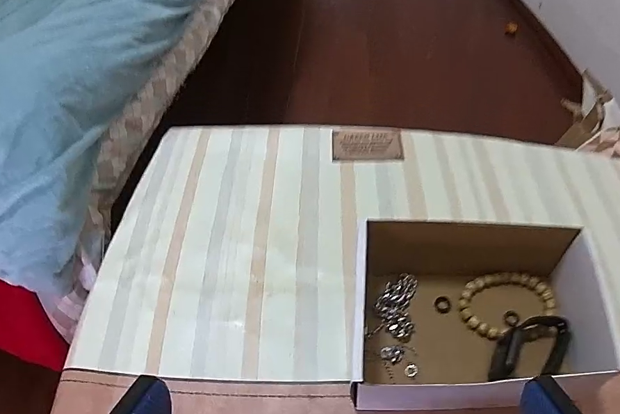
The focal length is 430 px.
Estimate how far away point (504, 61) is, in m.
1.39
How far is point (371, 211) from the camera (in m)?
0.40
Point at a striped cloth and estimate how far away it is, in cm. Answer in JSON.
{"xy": [226, 275], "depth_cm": 36.1}
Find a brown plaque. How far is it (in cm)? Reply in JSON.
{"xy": [353, 144], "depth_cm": 45.1}
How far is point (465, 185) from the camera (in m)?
0.42
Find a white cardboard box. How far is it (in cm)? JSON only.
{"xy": [445, 254], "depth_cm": 33.1}
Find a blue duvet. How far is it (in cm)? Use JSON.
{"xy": [52, 18], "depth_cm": 42.1}
